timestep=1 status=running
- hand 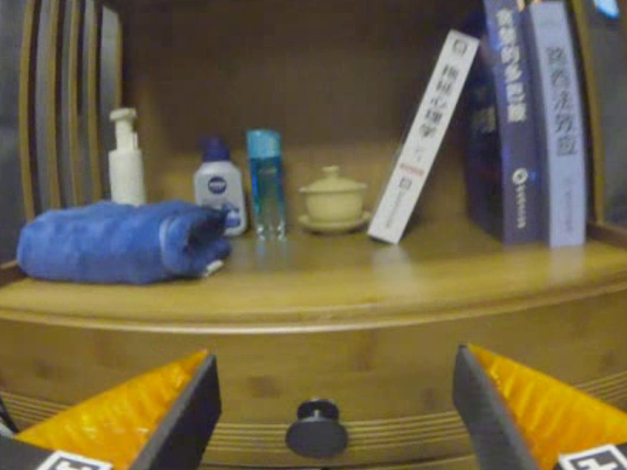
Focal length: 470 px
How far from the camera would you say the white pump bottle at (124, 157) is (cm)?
~53.1 centimeters
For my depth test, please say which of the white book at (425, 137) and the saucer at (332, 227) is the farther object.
The saucer
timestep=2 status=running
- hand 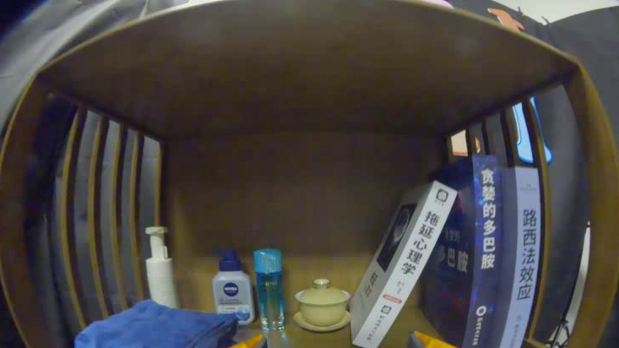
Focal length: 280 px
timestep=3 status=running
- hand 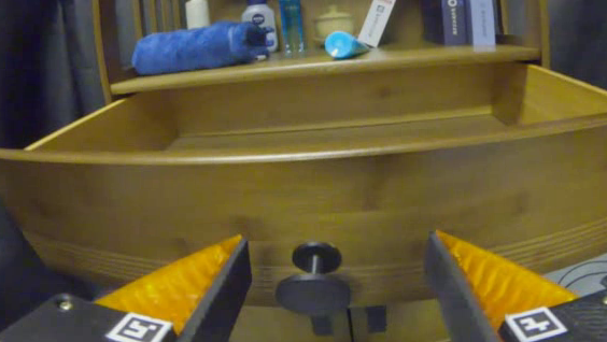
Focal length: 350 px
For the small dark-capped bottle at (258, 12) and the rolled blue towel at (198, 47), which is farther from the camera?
The small dark-capped bottle
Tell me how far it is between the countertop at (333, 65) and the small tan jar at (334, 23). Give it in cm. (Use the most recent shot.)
~26.1 centimeters
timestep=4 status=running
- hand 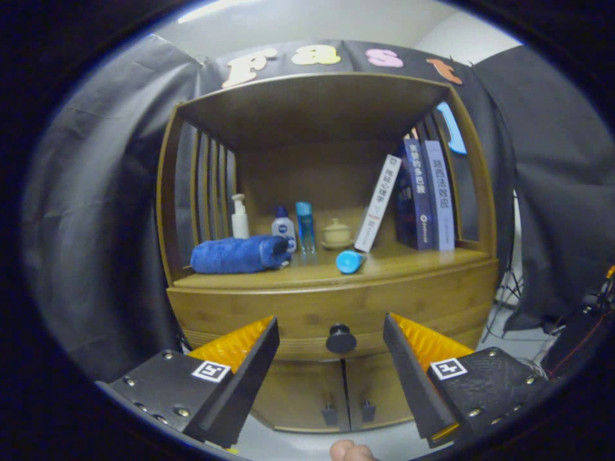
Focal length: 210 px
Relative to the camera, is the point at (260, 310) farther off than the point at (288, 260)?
No
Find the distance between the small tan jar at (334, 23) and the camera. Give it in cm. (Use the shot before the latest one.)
~55.9 centimeters
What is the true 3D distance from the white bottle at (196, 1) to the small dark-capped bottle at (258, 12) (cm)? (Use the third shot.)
~12.6 centimeters
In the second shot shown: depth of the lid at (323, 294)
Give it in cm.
~36.7 centimeters
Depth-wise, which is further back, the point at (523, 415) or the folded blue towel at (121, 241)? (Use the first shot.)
The folded blue towel at (121, 241)
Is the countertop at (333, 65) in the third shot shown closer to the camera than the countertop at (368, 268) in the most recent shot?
No
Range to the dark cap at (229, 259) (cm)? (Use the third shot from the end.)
~41.5 centimeters
